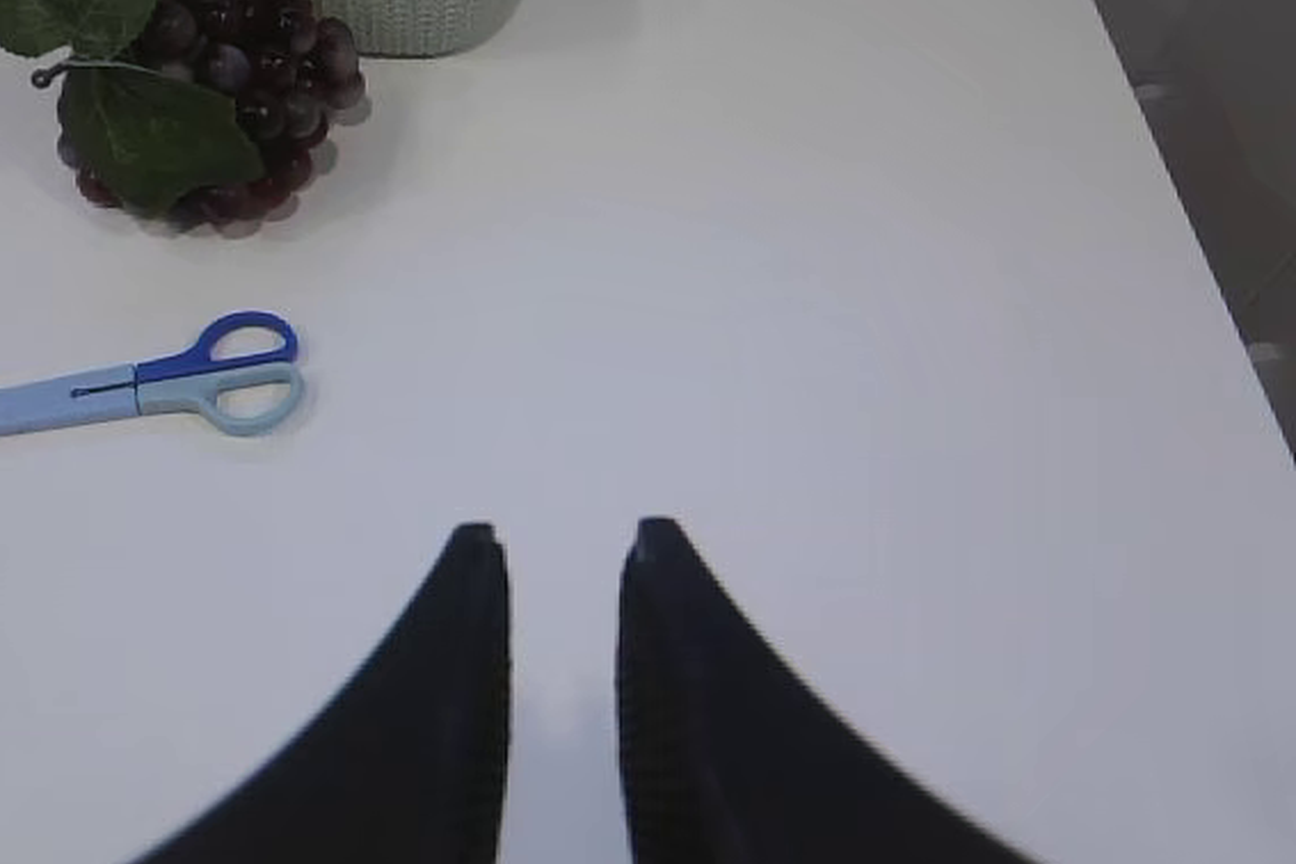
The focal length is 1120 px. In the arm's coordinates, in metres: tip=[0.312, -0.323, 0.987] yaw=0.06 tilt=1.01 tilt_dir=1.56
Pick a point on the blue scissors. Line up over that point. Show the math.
Blue scissors: pixel (120, 382)
Going straight down, the gripper lands at: (456, 860)
Gap right in the image ≈ -0.120 m
Gap up in the image ≈ 0.151 m
Image right, in the arm's axes = (cos(yaw), sin(yaw)) = (cos(0.06), sin(0.06)) = (0.998, 0.060)
Image up, in the arm's axes = (-sin(yaw), cos(yaw)) = (-0.060, 0.998)
Move = gap right × image right + gap up × image up = -0.120 × (0.998, 0.060) + 0.151 × (-0.060, 0.998) = (-0.129, 0.143) m
Target = tip + move = (0.312, -0.323) + (-0.129, 0.143) = (0.183, -0.180) m
Distance to move = √((-0.129)² + 0.143²) = 0.193 m
Lined up to begin with (within 0.02 m)? 0.193 ≥ 0.02, so no
